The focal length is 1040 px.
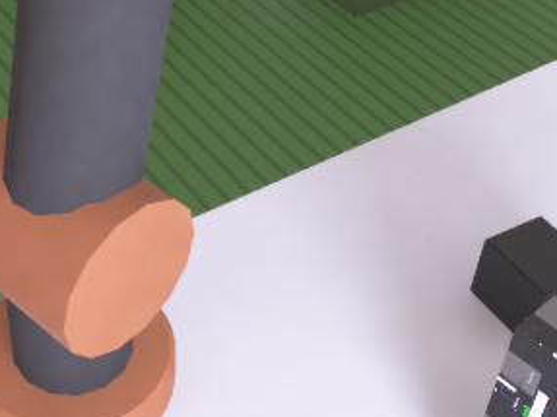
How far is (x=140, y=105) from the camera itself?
0.554m

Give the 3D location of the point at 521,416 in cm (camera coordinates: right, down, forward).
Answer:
(13.3, 11.4, 61.0)

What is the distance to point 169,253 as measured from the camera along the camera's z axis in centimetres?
62.7

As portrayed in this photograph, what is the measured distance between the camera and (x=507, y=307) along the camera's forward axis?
31.23 inches

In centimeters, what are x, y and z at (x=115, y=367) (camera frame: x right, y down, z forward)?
(-10.7, 10.4, 68.4)

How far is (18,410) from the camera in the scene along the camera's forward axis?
66.6 centimetres

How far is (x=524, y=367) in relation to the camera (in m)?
0.588

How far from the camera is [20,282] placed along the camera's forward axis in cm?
58.5

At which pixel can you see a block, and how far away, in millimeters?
(524, 270), 767 millimeters

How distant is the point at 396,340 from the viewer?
78.5 cm

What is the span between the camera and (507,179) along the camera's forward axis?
925mm
